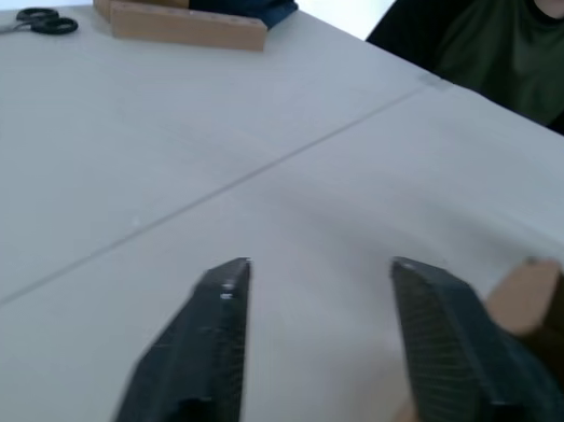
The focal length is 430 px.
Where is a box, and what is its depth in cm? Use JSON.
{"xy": [142, 10], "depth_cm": 48.8}
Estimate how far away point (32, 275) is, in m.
0.246
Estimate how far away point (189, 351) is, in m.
0.064
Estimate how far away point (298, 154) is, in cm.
40.9
